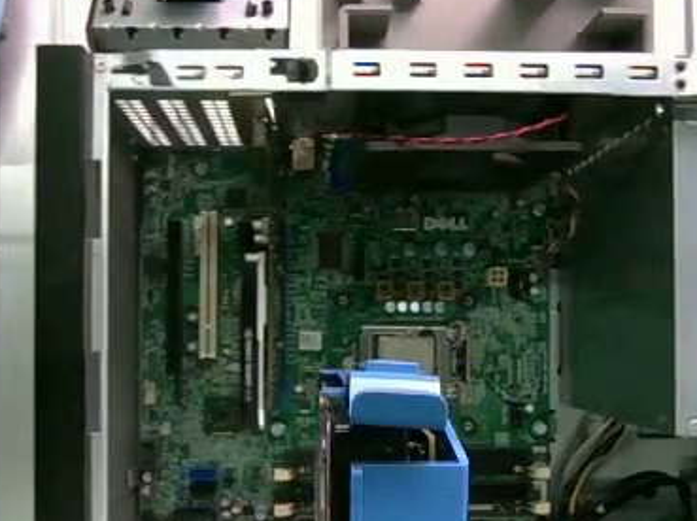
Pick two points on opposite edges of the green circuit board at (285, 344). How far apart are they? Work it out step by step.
Actual span ≈ 24.2 cm
Opposite edges: (142, 344), (548, 344)
Span in the image = 548 - 142 = 406 px
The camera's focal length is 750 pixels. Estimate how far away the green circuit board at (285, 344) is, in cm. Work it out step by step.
Distance from the camera = focal length * actual span / span in the image = 750 * 24.2 / 406 = 44.7 cm
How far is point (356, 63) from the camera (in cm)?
29.1
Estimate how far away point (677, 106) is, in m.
0.31
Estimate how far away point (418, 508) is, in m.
0.12
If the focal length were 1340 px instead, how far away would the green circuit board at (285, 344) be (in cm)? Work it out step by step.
Distance from the camera = focal length * actual span / span in the image = 1340 * 24.2 / 406 = 79.9 cm
